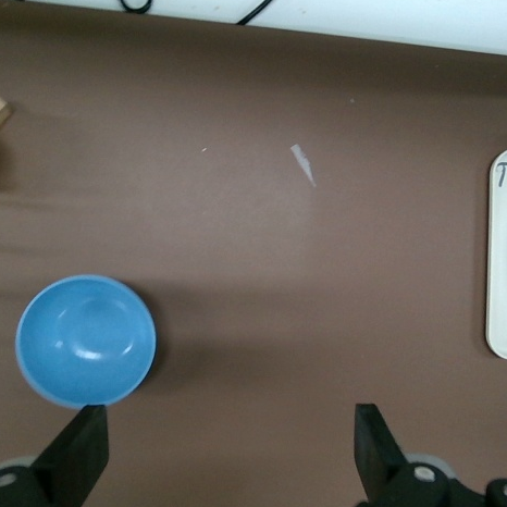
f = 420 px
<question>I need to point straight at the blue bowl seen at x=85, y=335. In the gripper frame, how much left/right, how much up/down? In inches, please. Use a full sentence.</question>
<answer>To line the gripper up with the blue bowl seen at x=85, y=335 in its own frame, it should move 7.0in to the left and 2.0in down.</answer>
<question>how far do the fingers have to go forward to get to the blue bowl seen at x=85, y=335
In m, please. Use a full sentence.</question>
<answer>The forward offset of the blue bowl seen at x=85, y=335 from the gripper's fingertips along the tool axis is 0.288m.</answer>
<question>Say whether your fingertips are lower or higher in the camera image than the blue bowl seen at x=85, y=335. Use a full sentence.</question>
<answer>The fingertips are lower in the camera image.</answer>
